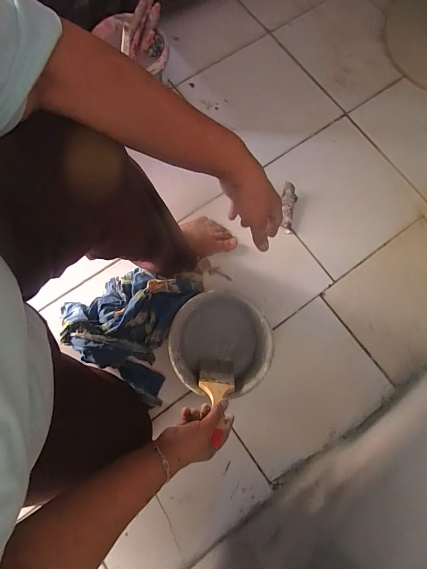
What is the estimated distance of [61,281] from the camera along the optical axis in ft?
2.060

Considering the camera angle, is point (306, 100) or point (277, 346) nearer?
point (277, 346)

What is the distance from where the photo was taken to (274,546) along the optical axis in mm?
476

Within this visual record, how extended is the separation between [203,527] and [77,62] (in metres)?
0.715

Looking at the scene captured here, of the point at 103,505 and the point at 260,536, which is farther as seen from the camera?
the point at 260,536

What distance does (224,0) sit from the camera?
79.9 cm

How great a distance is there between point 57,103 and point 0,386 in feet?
0.743

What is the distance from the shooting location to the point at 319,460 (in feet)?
1.994

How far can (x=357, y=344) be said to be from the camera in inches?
26.63

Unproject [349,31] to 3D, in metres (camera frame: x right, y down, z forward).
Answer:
(0.373, -0.698, 0.833)

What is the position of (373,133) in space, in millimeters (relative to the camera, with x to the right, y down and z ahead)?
(415, -393, 797)

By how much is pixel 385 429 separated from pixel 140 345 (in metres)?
0.482

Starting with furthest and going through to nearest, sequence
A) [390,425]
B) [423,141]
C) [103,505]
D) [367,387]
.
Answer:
[423,141]
[367,387]
[390,425]
[103,505]

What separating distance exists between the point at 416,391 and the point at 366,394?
0.090 meters

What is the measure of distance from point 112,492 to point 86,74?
0.443m

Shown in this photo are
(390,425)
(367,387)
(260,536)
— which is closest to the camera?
(260,536)

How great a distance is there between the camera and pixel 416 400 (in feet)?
1.943

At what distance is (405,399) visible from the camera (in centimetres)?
61.2

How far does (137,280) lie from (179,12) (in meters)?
0.741

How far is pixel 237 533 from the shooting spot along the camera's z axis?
0.552 metres

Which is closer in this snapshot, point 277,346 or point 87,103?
point 87,103

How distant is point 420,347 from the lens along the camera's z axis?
2.146 feet

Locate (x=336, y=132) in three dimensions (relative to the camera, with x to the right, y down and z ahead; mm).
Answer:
(315, -391, 784)
